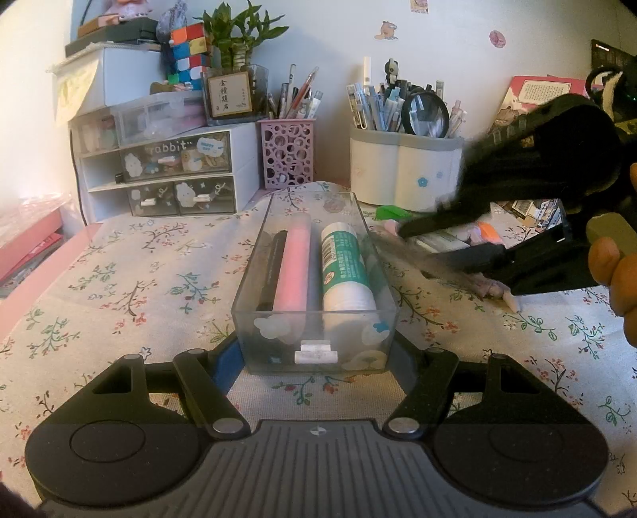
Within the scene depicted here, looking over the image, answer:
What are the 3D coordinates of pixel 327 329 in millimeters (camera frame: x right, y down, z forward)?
(4, 25, 119)

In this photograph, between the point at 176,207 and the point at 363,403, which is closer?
the point at 363,403

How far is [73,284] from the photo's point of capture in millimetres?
205

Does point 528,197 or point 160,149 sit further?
point 160,149

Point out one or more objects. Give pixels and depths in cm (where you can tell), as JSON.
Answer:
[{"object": "clear plastic drawer tray", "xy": [314, 339]}, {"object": "floral tablecloth", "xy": [119, 279], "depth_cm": 21.2}]

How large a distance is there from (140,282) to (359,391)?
18.4 cm

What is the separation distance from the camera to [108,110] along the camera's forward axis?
229mm

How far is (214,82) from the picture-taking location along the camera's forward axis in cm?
30.5

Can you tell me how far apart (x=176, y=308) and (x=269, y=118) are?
29.9 centimetres

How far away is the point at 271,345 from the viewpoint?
121 millimetres

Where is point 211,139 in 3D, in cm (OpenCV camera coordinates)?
(-10.9, -13.3, 27.2)

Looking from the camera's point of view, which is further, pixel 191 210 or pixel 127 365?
pixel 191 210

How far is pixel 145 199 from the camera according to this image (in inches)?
12.14

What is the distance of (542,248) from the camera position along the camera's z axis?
14.1 cm

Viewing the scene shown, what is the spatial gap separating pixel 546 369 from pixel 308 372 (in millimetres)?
142

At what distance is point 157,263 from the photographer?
9.09 inches

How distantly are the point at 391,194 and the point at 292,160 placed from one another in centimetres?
14.2

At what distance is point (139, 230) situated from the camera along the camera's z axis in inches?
11.31
